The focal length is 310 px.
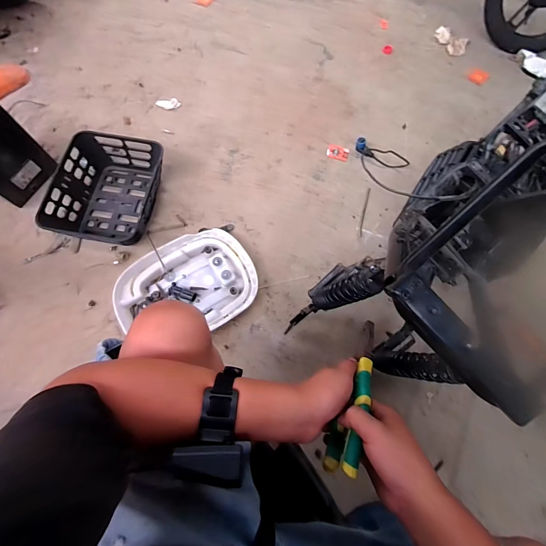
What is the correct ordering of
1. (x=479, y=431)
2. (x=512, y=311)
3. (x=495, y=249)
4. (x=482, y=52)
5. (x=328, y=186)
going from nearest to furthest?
(x=512, y=311)
(x=495, y=249)
(x=479, y=431)
(x=328, y=186)
(x=482, y=52)

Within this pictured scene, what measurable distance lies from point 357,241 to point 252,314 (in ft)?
1.259

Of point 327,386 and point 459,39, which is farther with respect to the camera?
point 459,39

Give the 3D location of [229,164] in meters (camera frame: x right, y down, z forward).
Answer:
(-0.143, -0.356, 1.018)

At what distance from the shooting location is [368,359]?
16.40 inches

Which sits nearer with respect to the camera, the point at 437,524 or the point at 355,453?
the point at 437,524

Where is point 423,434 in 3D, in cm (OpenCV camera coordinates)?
(38.0, 40.8, 78.1)

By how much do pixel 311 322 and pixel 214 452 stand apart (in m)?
0.559

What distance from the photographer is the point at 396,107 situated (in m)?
1.145

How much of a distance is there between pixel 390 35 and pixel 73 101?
50.42 inches

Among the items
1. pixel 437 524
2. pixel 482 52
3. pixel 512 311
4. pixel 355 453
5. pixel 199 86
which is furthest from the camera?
pixel 482 52

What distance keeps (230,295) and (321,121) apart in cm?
71.3

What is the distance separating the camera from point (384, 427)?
32.8 centimetres

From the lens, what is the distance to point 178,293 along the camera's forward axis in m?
0.825

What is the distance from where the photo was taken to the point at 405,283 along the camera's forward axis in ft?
1.111

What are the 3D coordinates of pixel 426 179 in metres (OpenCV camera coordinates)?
(0.423, -0.258, 0.852)

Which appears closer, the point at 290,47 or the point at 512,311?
the point at 512,311

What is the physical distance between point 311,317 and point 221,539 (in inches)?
20.77

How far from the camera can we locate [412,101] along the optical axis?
1.158 metres

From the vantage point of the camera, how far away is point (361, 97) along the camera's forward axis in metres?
1.162

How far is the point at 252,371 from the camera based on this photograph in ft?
2.624

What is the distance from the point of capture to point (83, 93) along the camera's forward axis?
3.707 ft

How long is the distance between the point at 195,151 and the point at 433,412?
1.049 m
